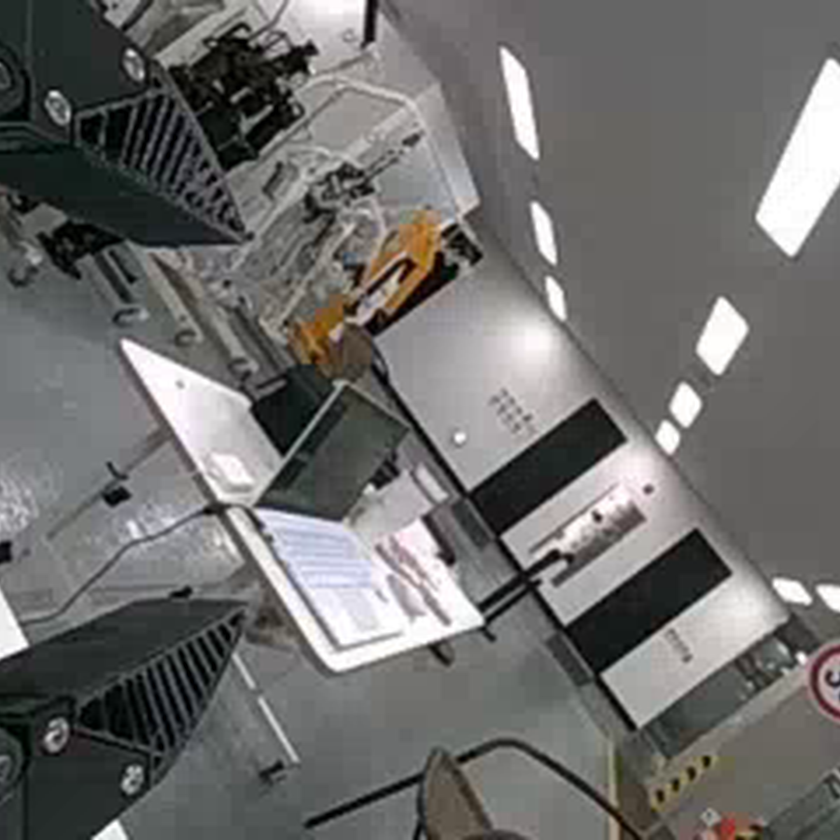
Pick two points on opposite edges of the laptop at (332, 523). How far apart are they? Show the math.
Actual span: about 34.2 cm
Edge pixels: (332, 397), (332, 635)
Span in pixels = 635 - 397 = 238 px
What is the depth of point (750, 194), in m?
3.713
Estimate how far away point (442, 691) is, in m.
4.072
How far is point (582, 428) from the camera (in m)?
9.088
